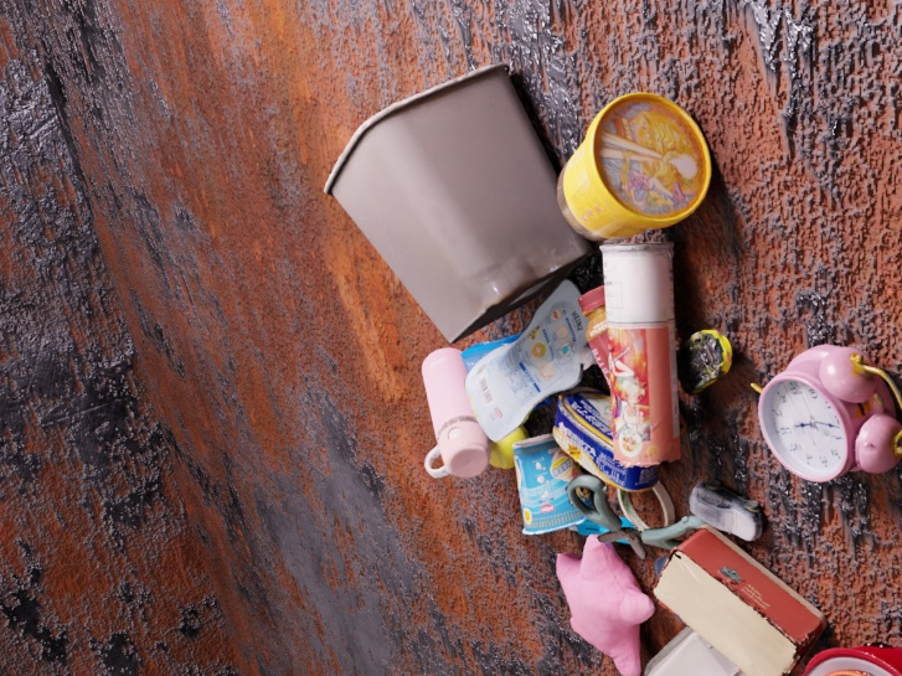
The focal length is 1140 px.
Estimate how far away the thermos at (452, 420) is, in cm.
144.7
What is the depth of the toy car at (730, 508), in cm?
118.3
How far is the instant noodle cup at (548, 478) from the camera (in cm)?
139.0
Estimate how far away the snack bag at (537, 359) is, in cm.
129.2
